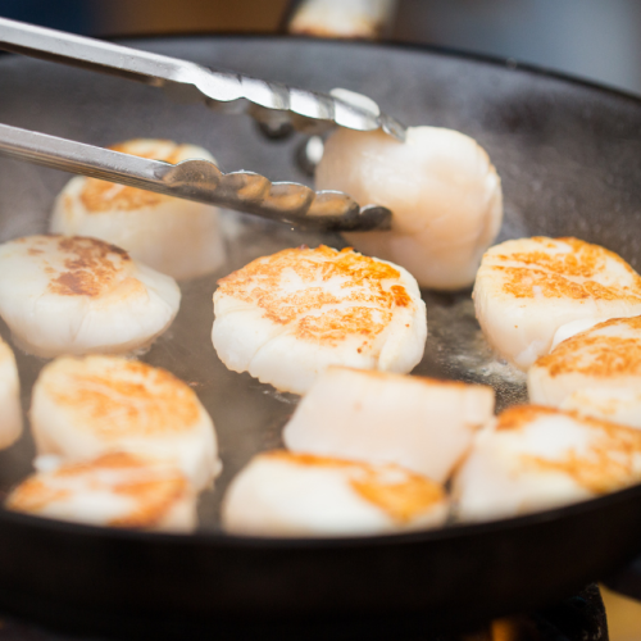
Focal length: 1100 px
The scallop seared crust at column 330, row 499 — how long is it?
43 mm
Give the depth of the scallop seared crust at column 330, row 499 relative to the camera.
208 mm
